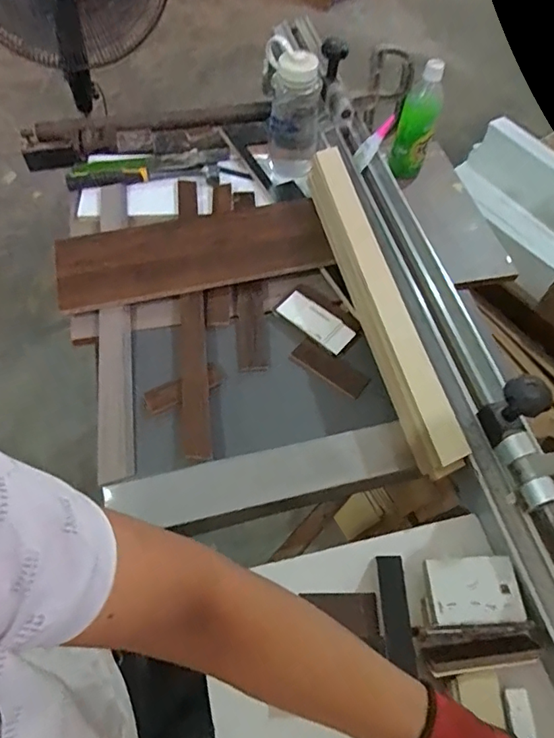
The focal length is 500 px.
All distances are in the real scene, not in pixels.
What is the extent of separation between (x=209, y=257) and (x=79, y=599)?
2.132 feet

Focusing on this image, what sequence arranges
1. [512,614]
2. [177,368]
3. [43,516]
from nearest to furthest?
[43,516], [512,614], [177,368]

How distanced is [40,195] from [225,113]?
4.855 ft

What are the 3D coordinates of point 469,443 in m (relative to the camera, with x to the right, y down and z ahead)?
(0.228, 0.088, 0.592)

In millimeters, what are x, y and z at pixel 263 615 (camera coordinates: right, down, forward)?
(-10, 174, 352)

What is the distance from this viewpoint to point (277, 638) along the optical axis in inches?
14.00

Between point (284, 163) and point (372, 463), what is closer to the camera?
point (372, 463)

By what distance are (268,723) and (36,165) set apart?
1.121m

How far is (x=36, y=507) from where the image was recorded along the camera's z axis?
22.2cm

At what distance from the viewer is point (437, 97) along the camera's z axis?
844 millimetres

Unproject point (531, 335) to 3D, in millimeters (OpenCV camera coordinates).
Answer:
(813, -106, 1594)

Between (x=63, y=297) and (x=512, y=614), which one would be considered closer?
(x=512, y=614)

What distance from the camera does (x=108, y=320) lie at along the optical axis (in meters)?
0.771

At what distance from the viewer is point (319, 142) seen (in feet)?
2.921

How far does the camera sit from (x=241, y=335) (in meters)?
0.773

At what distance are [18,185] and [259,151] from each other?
1.765 meters

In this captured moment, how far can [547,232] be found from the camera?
1663mm

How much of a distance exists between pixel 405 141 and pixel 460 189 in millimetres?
139

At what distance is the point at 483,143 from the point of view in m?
1.727

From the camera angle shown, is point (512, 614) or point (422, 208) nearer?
point (512, 614)

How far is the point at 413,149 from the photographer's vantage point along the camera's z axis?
0.897 metres

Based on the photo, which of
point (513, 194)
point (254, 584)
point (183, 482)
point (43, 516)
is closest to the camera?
point (43, 516)

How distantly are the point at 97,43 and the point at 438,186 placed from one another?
2.631 feet
